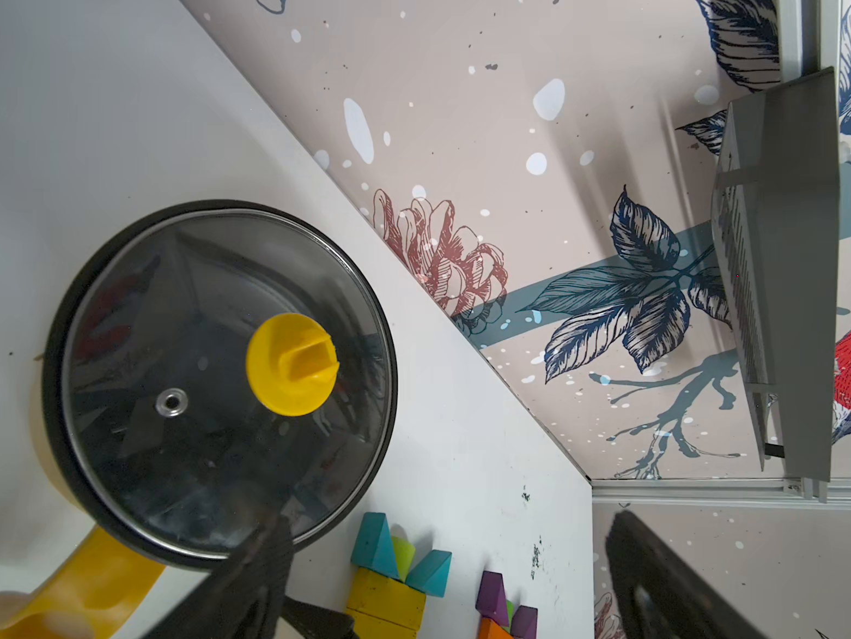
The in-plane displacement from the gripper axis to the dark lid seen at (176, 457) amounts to 110 mm left and 25 mm down.
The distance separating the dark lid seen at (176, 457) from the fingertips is 121 mm.
